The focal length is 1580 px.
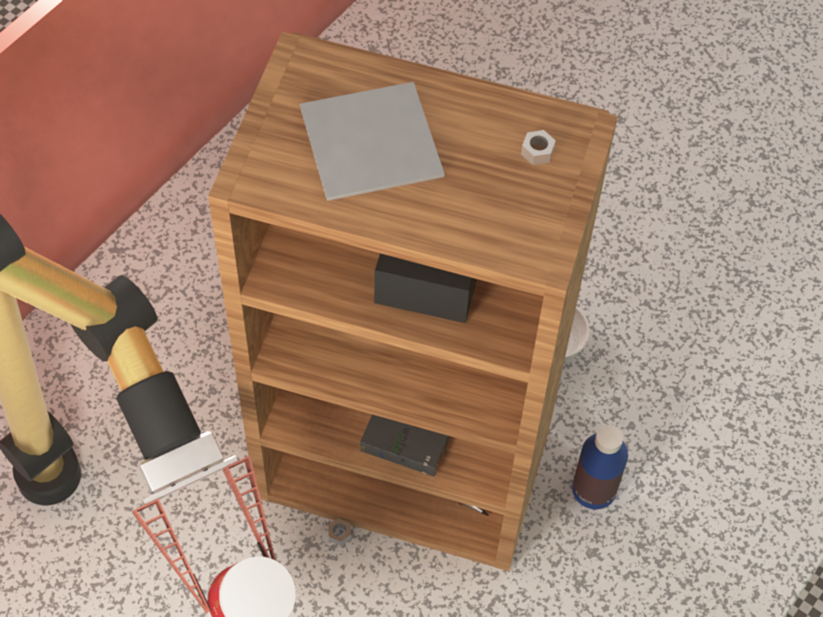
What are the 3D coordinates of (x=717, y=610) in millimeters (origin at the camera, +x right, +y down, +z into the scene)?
(354, 350, 1826)

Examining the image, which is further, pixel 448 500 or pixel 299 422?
pixel 448 500

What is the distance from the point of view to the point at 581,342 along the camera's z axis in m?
1.980

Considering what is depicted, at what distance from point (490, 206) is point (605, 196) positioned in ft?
2.632

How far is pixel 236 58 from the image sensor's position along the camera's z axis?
7.004 ft

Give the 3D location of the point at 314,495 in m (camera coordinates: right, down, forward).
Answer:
(-0.115, 0.222, 1.869)

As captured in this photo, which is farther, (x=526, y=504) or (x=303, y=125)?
(x=526, y=504)

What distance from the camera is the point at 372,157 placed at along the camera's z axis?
136.3 centimetres

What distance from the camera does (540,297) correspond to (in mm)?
1479

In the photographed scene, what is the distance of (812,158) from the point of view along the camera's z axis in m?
2.161

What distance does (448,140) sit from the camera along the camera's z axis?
1.380m

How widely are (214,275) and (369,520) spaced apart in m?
0.405

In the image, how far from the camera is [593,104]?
220.1cm

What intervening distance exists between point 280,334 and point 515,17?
2.757 feet

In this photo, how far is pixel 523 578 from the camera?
184.0cm

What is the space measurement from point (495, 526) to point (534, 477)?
0.075m

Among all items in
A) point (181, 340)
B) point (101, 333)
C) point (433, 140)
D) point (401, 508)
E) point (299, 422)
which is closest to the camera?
point (433, 140)
